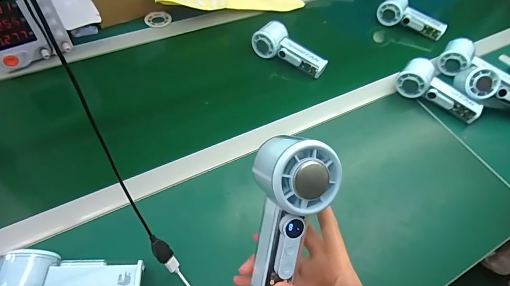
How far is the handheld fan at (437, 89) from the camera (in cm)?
58.0
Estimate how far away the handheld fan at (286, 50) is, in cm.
62.5
